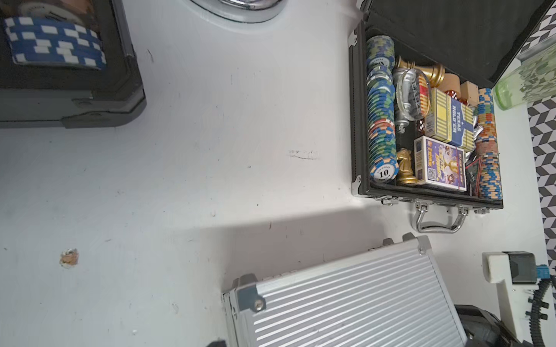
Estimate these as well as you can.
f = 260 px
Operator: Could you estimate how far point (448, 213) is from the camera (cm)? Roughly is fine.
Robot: 38 centimeters
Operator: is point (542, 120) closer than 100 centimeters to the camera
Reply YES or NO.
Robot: YES
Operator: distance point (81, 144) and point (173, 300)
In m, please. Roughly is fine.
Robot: 0.13 meters
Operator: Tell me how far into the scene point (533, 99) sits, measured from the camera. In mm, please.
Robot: 436 millimeters
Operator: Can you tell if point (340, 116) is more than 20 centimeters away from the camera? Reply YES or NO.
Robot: YES
